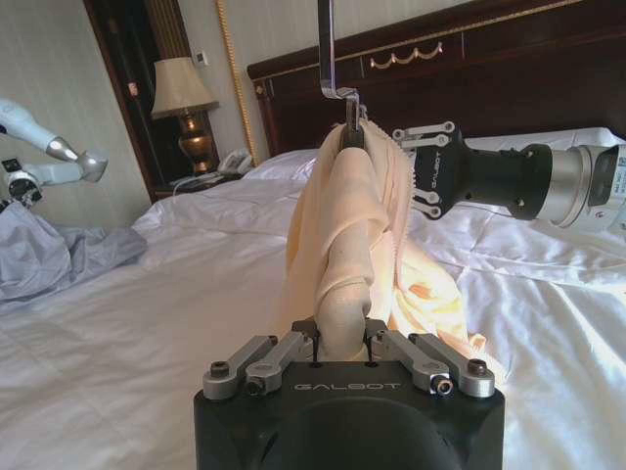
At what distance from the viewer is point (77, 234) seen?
1.17m

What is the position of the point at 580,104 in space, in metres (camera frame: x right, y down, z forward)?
(0.990, -0.508, 1.426)

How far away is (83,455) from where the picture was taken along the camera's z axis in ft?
1.57

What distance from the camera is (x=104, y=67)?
10.732 feet

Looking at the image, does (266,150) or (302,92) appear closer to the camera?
(302,92)

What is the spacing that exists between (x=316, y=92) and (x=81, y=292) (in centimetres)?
155.4

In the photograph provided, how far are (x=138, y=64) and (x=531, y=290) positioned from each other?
370.6 cm

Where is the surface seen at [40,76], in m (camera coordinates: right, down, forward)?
(-2.125, -1.264, 2.949)

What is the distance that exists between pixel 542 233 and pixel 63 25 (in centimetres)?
373.3

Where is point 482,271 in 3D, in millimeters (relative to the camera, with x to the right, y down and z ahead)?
(318, 60, 731)

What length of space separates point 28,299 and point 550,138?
5.509ft

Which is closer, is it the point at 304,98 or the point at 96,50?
the point at 304,98

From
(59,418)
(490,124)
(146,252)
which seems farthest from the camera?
(490,124)

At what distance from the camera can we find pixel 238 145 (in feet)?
8.82

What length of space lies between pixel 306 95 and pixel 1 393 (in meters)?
1.89

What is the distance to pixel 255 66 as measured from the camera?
2.22 metres

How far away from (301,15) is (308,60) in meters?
0.24

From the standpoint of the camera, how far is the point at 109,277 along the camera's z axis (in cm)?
106.3

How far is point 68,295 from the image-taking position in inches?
39.07

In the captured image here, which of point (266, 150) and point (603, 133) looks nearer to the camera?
point (603, 133)

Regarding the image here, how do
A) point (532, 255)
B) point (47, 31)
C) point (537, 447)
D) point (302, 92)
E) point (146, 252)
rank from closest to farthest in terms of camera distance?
point (537, 447) < point (532, 255) < point (146, 252) < point (302, 92) < point (47, 31)

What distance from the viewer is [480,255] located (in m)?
0.75

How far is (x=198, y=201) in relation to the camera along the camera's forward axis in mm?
1507
